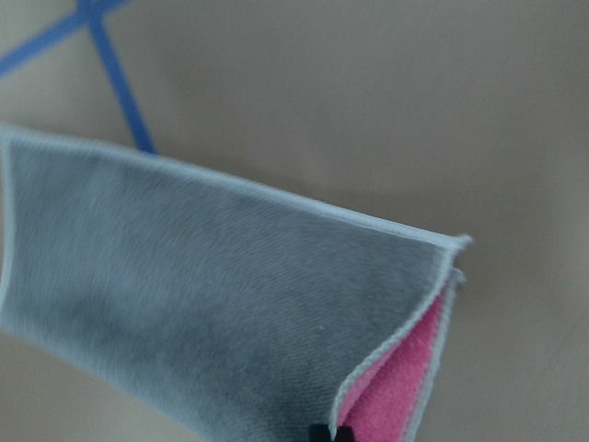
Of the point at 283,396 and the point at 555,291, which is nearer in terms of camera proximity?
the point at 555,291

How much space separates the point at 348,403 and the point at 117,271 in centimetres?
14.8

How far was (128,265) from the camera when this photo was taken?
24.3cm

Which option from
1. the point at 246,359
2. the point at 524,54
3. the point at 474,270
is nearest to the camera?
the point at 524,54

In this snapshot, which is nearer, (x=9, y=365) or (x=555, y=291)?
(x=555, y=291)

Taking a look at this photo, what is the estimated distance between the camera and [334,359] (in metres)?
0.203

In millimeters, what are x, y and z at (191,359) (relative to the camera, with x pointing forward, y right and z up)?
(236, -57, -78)

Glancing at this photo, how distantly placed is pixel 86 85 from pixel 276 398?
0.192 m

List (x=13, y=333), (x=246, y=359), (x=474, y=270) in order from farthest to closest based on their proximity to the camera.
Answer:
(x=13, y=333) > (x=246, y=359) > (x=474, y=270)

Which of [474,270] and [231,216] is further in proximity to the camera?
[231,216]

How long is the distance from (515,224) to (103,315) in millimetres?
225

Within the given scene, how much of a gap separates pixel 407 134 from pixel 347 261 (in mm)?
68

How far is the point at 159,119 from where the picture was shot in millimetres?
221

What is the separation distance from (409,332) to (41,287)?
0.726 ft

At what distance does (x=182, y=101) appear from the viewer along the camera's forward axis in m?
0.215

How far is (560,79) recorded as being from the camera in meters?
0.169

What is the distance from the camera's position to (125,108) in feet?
0.739

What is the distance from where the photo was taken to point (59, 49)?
230 millimetres

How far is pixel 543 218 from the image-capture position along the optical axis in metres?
0.180

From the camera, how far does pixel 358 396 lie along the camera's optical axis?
0.197 meters

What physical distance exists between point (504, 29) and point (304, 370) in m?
0.174

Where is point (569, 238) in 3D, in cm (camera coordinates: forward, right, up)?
(17.9, 11.6, -0.8)

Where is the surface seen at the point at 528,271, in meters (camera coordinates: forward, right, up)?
(0.186, 0.102, -0.023)
